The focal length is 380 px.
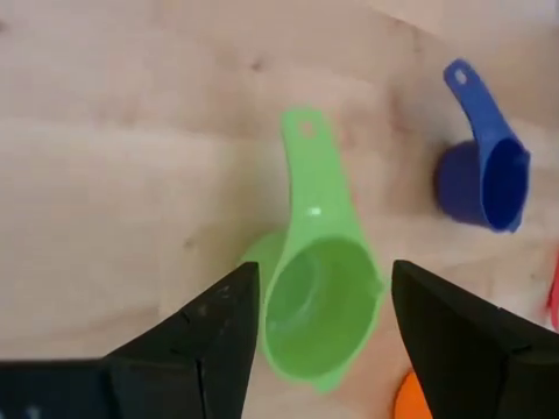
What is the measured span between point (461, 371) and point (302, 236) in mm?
118

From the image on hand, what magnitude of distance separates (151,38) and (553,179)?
1.508ft

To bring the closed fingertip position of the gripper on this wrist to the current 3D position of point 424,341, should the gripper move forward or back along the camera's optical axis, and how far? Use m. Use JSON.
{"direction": "back", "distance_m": 0.024}

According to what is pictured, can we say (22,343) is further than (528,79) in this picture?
No

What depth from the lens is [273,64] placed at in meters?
0.214

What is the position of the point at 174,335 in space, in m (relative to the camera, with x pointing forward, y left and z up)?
(0.062, 0.017, -0.021)

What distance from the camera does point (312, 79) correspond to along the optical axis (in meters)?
0.229

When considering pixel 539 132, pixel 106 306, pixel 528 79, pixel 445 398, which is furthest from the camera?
pixel 539 132

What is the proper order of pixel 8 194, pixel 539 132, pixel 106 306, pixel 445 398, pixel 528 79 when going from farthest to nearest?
pixel 539 132, pixel 528 79, pixel 106 306, pixel 8 194, pixel 445 398

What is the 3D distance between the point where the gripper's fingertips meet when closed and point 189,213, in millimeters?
112

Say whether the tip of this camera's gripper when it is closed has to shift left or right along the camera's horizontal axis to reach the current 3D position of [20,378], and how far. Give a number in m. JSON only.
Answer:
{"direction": "left", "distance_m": 0.039}

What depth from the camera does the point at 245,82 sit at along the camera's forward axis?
0.678ft

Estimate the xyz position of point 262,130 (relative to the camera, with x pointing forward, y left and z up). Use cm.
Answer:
(21.6, 0.9, 4.5)

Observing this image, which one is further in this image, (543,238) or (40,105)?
(543,238)

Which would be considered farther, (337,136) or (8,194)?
(337,136)

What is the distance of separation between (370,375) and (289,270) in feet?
0.456

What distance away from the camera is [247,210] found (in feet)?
0.715

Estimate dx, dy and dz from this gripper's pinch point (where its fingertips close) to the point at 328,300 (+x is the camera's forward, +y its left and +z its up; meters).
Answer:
(0.126, -0.016, -0.037)

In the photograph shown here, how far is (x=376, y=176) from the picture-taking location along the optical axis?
0.270 m

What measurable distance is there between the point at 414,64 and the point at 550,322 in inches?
16.76

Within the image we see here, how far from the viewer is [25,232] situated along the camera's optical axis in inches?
6.44

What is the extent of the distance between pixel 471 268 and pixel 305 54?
0.261m

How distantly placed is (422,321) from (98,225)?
0.150 metres

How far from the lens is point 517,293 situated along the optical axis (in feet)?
1.370

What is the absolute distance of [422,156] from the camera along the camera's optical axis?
293 millimetres

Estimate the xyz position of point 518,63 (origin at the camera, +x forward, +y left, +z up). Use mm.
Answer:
(351, -230, 141)

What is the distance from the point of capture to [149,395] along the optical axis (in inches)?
1.57
